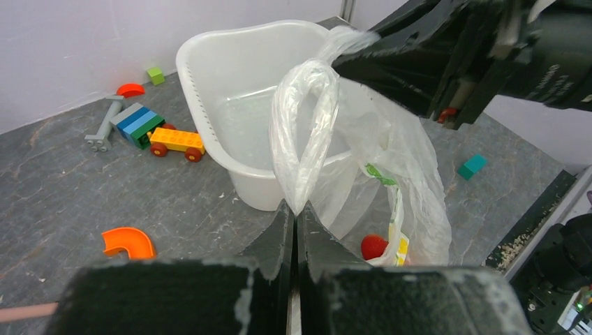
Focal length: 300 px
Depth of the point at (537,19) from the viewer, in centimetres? The estimated depth of the point at (537,19) from the camera is 12.2 centimetres.
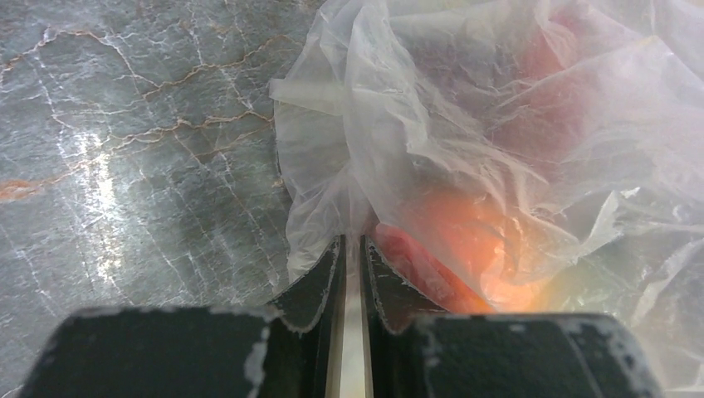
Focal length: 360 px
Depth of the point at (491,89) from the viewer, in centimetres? The estimated depth of the point at (491,89) from the camera is 18.4 centimetres.
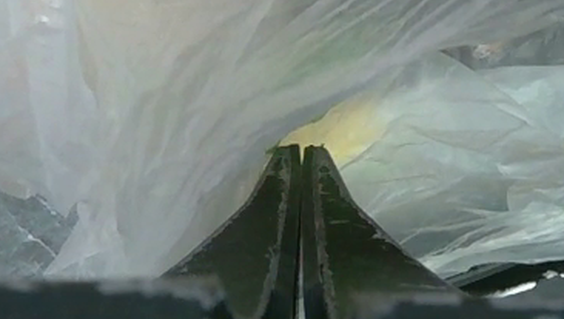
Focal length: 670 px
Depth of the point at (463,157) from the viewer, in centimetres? The estimated depth of the point at (463,157) from the camera is 20.1 centimetres.
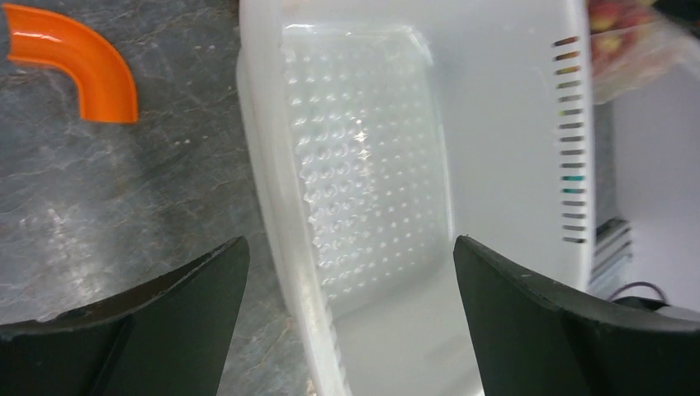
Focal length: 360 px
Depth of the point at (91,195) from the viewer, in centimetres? The estimated depth of the point at (91,195) from the camera is 24.8 centimetres.
